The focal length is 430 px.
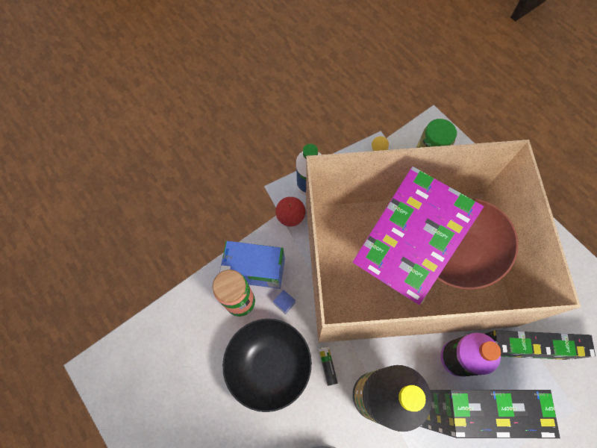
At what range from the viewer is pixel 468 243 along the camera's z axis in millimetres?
814

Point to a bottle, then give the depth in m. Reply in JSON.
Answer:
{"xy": [393, 397], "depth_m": 0.567}

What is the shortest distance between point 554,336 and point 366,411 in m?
0.377

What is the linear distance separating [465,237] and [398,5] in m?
1.729

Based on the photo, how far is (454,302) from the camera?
0.887 m

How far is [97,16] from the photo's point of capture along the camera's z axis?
2140 millimetres

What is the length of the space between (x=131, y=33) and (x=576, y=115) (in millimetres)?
2083

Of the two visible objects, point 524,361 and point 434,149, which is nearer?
point 434,149

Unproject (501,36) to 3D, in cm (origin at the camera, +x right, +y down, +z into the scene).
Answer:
(96.4, -88.9, 205.6)

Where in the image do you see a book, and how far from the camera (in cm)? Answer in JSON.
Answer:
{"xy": [417, 234], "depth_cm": 74.0}

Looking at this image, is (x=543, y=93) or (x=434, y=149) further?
(x=543, y=93)

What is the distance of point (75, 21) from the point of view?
6.985 feet

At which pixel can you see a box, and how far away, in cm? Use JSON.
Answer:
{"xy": [492, 414], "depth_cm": 62.5}

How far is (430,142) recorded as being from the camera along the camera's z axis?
0.911m

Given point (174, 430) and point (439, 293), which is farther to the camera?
point (439, 293)

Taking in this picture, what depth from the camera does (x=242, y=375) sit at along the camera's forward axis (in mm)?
833

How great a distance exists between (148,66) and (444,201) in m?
1.750

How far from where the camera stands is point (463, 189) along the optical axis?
945 millimetres

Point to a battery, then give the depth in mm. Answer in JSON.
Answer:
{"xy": [327, 366], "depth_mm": 829}

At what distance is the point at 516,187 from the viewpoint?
82.0 centimetres

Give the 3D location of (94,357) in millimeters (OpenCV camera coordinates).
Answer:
(-407, 265, 861)
